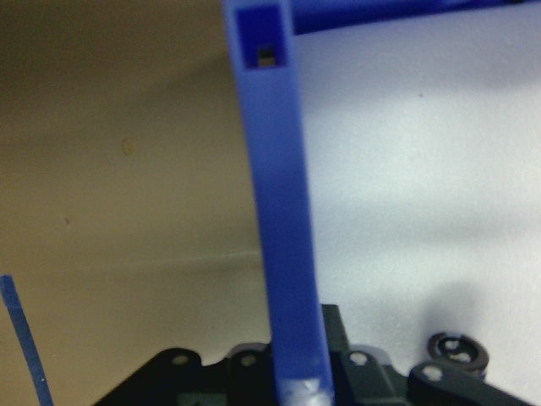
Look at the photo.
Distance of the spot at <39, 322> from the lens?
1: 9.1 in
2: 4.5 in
1
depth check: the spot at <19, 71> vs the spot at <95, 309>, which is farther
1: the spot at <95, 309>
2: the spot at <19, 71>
1
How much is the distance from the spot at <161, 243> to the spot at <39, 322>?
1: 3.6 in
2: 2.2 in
1
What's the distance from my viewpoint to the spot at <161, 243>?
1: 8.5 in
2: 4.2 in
1
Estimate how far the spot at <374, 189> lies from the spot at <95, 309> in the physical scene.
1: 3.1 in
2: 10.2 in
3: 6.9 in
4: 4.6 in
3
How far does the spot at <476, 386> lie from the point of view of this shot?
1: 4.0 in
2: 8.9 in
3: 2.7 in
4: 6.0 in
1
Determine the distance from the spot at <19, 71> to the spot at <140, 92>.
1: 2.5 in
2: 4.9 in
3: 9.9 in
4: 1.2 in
1
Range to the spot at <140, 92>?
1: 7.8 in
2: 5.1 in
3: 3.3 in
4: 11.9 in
1
